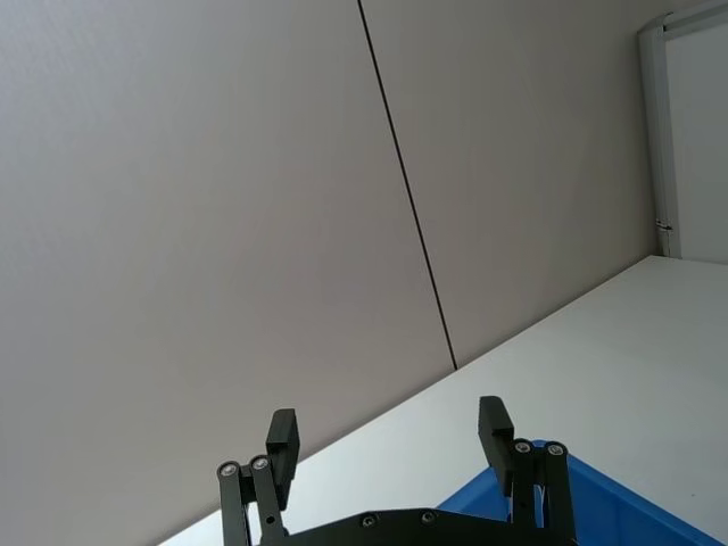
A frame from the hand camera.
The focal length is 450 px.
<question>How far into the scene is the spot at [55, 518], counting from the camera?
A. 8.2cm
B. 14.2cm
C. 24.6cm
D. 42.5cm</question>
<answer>D. 42.5cm</answer>
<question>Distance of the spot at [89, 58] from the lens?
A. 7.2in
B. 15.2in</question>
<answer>B. 15.2in</answer>
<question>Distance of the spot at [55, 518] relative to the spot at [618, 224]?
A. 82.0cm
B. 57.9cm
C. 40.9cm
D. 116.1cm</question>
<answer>A. 82.0cm</answer>
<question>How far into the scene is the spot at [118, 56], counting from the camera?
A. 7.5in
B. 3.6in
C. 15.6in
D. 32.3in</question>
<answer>C. 15.6in</answer>
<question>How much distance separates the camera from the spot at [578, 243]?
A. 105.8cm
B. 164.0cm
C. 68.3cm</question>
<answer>C. 68.3cm</answer>
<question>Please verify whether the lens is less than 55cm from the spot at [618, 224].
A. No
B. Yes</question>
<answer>A. No</answer>
